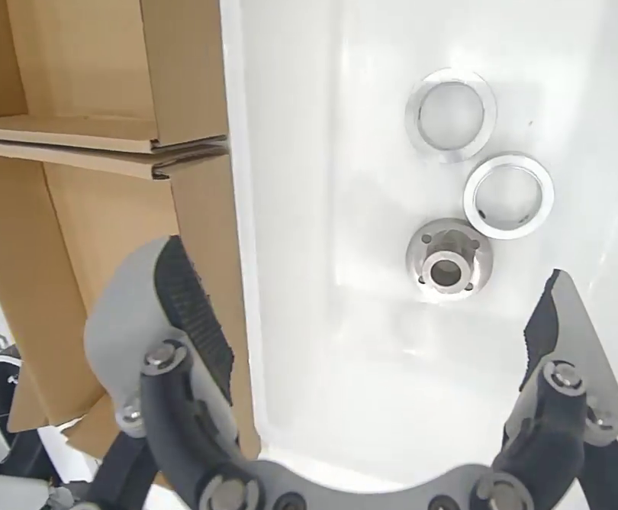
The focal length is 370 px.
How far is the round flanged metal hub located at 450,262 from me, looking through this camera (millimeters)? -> Around 216 mm.
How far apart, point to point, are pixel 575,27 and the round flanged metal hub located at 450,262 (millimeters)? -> Around 139 mm.
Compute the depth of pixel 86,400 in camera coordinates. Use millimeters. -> Around 448 mm.
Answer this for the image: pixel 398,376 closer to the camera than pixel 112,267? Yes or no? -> Yes.
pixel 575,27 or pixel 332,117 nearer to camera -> Pixel 575,27.
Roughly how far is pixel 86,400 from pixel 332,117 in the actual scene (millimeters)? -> Around 430 mm.
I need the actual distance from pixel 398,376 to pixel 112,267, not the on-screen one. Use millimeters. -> Around 284 mm.
